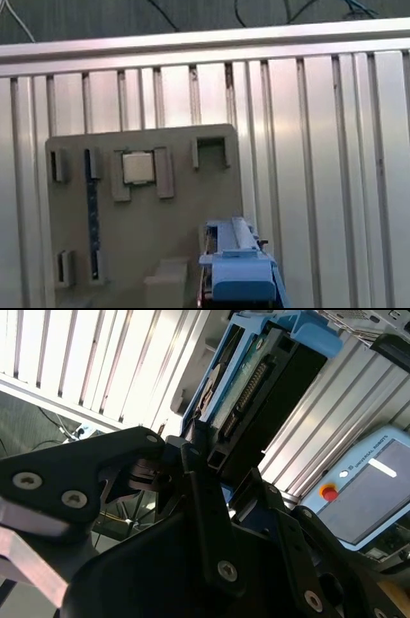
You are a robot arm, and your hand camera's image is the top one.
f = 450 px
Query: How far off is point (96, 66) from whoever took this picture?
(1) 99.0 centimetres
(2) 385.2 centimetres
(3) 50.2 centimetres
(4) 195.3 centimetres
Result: 3
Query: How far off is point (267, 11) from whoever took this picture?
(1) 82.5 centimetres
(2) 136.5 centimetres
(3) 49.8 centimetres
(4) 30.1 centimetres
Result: 2
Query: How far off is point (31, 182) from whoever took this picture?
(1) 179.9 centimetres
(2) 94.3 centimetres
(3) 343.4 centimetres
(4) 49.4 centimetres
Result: 4
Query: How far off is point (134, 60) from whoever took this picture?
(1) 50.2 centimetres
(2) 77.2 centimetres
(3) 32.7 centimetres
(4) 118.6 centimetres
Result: 1
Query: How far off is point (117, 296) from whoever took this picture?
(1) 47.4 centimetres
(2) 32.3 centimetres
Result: 1
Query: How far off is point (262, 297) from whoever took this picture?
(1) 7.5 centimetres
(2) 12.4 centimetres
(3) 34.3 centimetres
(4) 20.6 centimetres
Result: 2
